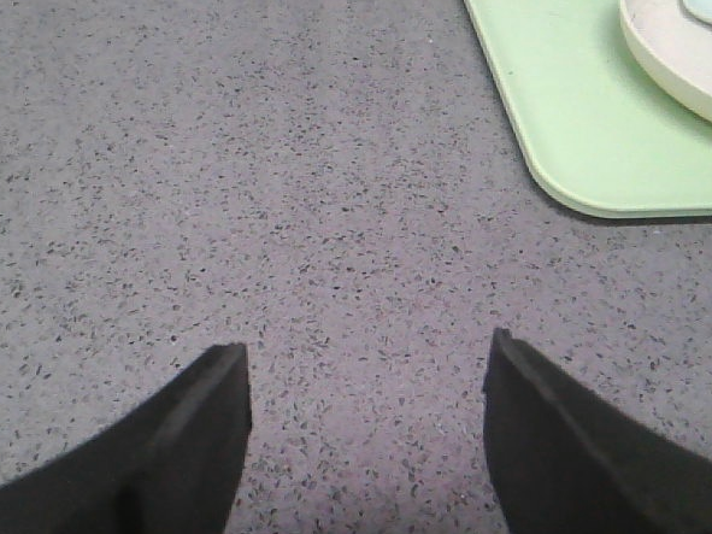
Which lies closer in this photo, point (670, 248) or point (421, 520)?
point (421, 520)

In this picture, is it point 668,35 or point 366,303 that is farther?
point 668,35

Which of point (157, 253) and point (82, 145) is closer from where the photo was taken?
point (157, 253)

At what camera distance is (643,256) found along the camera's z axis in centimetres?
26.4

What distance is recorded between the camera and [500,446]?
110mm

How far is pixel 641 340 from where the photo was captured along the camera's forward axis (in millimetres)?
238

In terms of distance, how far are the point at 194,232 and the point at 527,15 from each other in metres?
0.26

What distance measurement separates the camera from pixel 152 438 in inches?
3.20

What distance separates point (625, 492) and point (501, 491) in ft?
0.14

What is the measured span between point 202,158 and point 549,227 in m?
0.17

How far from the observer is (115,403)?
0.21 metres

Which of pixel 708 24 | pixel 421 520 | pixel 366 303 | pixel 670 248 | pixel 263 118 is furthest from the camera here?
pixel 708 24

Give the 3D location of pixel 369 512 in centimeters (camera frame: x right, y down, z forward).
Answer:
(0.4, 7.8, 19.2)

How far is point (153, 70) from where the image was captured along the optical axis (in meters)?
0.32

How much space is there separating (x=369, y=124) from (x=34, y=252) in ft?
0.54

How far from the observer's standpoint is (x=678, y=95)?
30.9cm

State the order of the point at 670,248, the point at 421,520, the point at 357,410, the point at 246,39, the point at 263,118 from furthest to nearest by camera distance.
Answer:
the point at 246,39
the point at 263,118
the point at 670,248
the point at 357,410
the point at 421,520

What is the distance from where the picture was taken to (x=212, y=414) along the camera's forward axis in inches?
3.85

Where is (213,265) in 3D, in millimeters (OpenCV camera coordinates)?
(-59, -1, 246)

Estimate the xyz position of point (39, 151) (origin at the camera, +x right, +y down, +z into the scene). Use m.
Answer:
(-0.148, -0.054, 0.280)

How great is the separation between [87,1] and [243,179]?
0.18 m

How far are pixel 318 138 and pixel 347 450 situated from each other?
0.16 m

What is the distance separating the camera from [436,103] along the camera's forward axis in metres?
0.32
